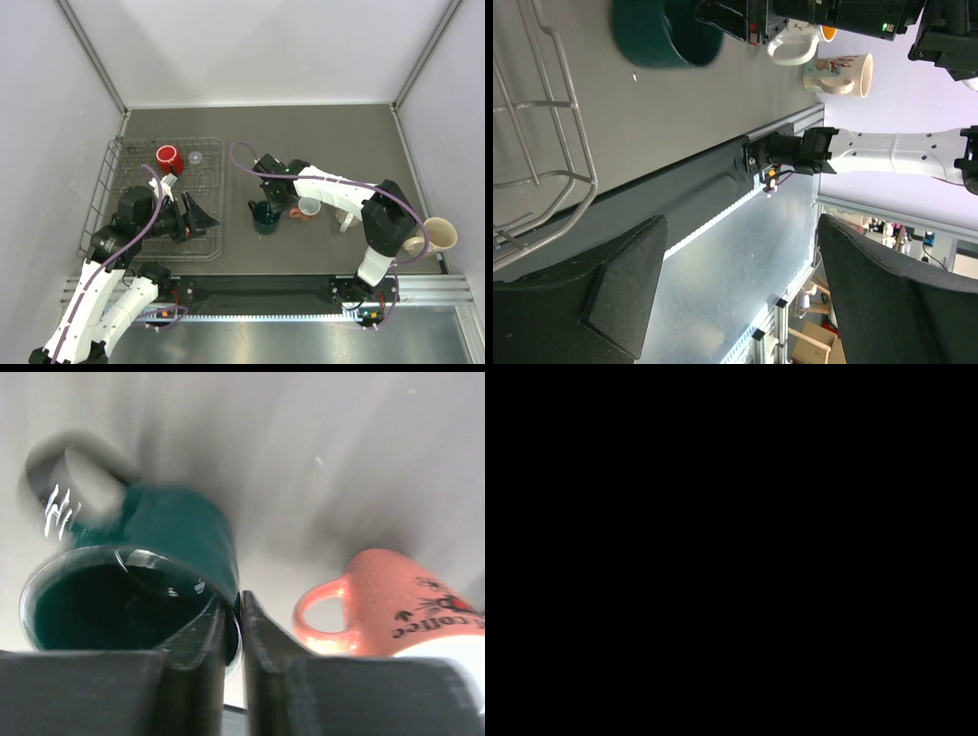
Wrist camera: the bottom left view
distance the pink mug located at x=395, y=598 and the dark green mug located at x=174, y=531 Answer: Taking depth into account, the pink mug located at x=395, y=598 and the dark green mug located at x=174, y=531 are 111 millimetres apart.
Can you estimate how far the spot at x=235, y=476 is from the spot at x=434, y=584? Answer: The segment joining the spot at x=434, y=584 and the spot at x=235, y=476 has a length of 121 millimetres.
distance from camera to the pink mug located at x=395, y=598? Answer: Seen from the camera, the pink mug located at x=395, y=598 lies at a depth of 146 millimetres.
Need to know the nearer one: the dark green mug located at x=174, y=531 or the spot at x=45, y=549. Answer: Between the dark green mug located at x=174, y=531 and the spot at x=45, y=549, the one closer to the camera is the dark green mug located at x=174, y=531.
